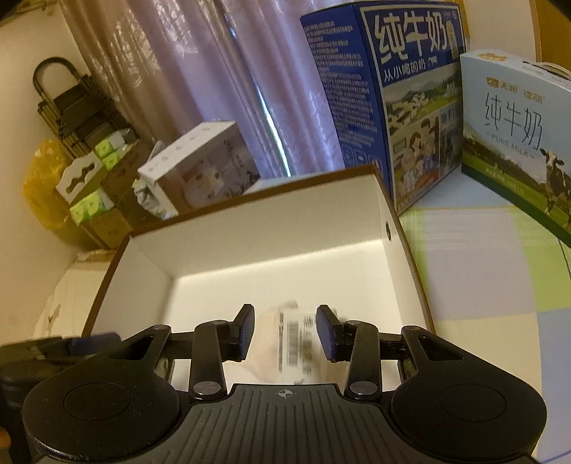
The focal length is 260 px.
How far into the scene is the spot at 362,227, counting from the camera in inches?
The spot at 362,227 sits about 12 inches away.
Work out how far the checked cloth @ 481,285 is from the blurred sock label @ 298,338. (in inches)
I'd say 9 inches.
Which is at a greater distance from the camera, the checked cloth @ 481,285 or the blurred sock label @ 298,338?
The checked cloth is the more distant one.
How far away does the box @ 249,235 sit from the point where this was shot in inches?
It's about 13 inches away.
Which is closer: the spot at 276,362, the spot at 236,455?
The spot at 236,455 is the nearer one.
Looking at this photo, what's the depth of the spot at 435,306 in inches?
I'd say 10 inches.
